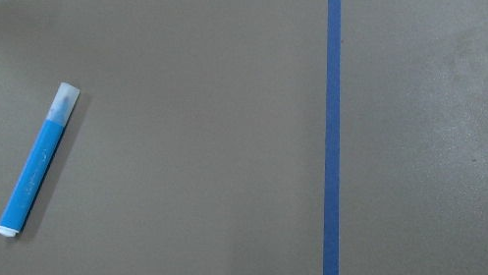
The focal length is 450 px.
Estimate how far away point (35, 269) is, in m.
0.345
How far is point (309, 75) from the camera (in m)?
0.337
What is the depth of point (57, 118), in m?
0.375
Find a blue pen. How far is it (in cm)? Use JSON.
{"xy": [27, 189], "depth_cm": 35.9}
